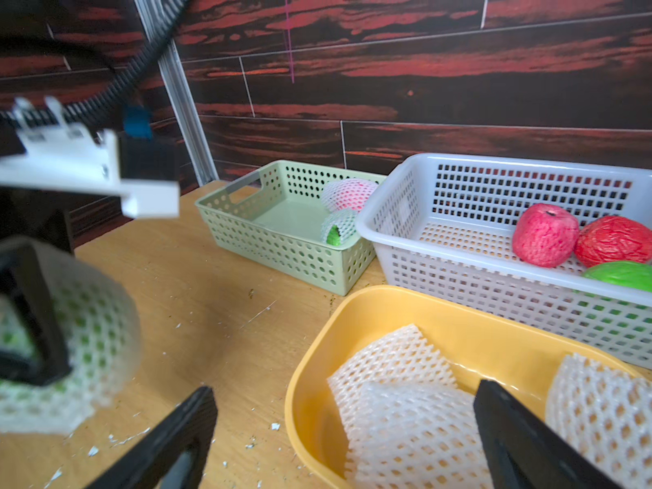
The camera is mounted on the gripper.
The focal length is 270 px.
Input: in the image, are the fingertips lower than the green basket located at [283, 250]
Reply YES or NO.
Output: YES.
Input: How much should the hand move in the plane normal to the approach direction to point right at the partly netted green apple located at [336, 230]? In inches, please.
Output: Go 0.3 inches left and 2.8 inches down.
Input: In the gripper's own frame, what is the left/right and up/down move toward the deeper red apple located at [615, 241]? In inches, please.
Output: The in-plane displacement from the gripper axis to the deeper red apple located at [615, 241] amounts to 12.3 inches right and 2.0 inches down.
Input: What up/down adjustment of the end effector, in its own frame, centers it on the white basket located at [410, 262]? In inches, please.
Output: For the arm to point straight at the white basket located at [410, 262], its up/down shift in the end effector's frame is 2.5 inches down.
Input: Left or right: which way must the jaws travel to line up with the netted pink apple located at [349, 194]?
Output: Pretty sure it's right.
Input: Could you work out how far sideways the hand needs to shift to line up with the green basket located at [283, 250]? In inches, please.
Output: Approximately 3.3 inches left.
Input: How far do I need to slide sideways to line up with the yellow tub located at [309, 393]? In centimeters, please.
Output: That's 2.8 centimeters left.
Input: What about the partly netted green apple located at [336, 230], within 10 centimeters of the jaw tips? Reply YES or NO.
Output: NO
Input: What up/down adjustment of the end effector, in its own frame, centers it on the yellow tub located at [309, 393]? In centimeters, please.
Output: The up/down move of the end effector in its own frame that lines it up with the yellow tub located at [309, 393] is 11.6 centimeters down.
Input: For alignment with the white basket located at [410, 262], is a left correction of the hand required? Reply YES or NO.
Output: NO
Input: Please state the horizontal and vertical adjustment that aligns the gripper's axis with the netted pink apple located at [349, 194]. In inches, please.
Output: Move the gripper 0.4 inches right and 1.9 inches down.
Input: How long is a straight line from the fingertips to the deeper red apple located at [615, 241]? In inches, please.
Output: 15.2 inches away.
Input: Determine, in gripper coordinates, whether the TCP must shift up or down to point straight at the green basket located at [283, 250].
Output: To aim directly at the green basket located at [283, 250], the end effector must shift, in its own frame, down.
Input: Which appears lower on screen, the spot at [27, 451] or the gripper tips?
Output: In the image, the spot at [27, 451] appears lower than the gripper tips.
